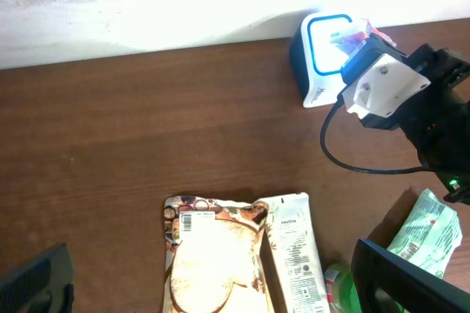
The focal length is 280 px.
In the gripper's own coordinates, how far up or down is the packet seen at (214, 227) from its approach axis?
down: 7.4in

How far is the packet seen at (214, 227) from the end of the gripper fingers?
around 12.0in

